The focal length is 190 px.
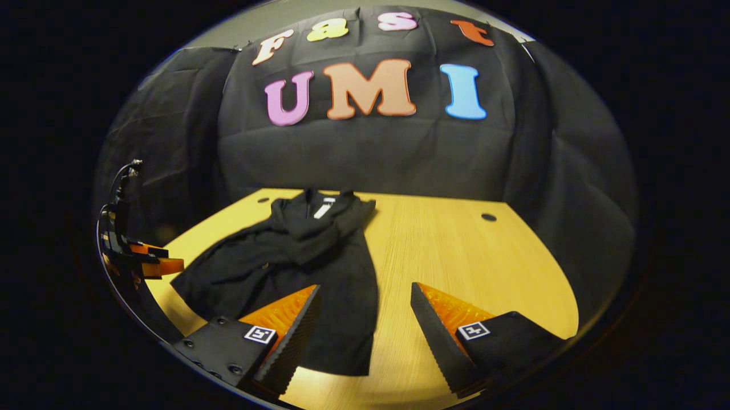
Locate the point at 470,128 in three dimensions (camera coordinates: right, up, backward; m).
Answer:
(0.421, 0.408, -0.540)

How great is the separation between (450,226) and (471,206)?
0.21 m

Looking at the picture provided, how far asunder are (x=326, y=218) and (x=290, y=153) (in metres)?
0.60

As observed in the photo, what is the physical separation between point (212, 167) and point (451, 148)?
1344mm

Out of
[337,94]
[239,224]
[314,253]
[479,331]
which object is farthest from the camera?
[337,94]

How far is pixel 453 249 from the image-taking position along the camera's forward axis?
35.3 cm

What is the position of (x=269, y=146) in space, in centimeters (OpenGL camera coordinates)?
(-45.1, 43.4, -78.7)

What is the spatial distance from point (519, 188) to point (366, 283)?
2.598 ft

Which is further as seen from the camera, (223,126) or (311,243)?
(223,126)

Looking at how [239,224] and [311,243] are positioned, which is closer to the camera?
[311,243]

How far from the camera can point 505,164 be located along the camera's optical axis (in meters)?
0.56

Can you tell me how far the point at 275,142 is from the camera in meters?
0.77

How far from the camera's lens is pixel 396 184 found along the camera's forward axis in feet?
2.44

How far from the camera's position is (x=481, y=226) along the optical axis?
432 mm

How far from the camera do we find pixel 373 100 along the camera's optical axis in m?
0.58

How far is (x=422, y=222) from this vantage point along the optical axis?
47.3 cm

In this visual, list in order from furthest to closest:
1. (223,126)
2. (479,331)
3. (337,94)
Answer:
(223,126) > (337,94) > (479,331)

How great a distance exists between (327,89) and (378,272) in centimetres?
80.6

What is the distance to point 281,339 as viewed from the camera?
2.75 inches

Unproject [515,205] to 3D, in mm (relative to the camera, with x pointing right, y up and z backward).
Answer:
(692, 86, -622)

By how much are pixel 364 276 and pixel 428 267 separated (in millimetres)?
116

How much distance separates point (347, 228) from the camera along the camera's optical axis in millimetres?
410
